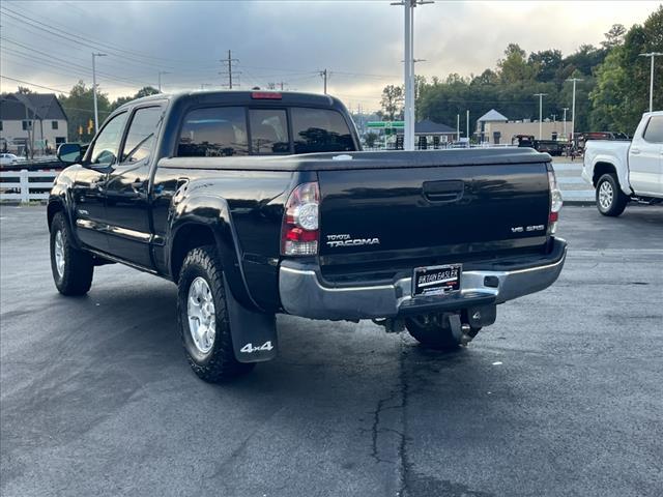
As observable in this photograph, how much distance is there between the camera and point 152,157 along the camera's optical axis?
261 inches

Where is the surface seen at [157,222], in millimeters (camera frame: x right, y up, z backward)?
(-1356, 206, -6434)

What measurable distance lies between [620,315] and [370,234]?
3843 mm

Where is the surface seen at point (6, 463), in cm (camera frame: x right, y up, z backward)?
(-181, -120, -459)

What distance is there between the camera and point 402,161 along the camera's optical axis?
4.86m

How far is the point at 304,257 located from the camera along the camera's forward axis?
463cm

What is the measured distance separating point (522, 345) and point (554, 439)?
6.86 ft

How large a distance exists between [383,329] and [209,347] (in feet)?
6.70

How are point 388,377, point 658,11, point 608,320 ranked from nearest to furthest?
point 388,377
point 608,320
point 658,11

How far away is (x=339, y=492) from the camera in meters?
4.00

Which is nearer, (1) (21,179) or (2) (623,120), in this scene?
(1) (21,179)

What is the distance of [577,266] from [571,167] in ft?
46.1

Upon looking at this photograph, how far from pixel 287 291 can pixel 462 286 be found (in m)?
1.15

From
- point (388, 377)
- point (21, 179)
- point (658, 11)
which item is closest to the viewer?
point (388, 377)

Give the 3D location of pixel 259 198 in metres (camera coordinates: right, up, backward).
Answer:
(-0.43, 0.30, -4.91)

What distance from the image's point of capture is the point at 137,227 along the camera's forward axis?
22.5 feet

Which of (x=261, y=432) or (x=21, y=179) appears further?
(x=21, y=179)

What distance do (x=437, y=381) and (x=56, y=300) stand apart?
192 inches

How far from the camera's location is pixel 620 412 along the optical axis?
5012 millimetres

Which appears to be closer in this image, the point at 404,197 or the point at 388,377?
the point at 404,197

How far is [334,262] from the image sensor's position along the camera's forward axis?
4.70 metres

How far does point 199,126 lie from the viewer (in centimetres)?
675

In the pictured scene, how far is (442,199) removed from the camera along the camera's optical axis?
16.4ft
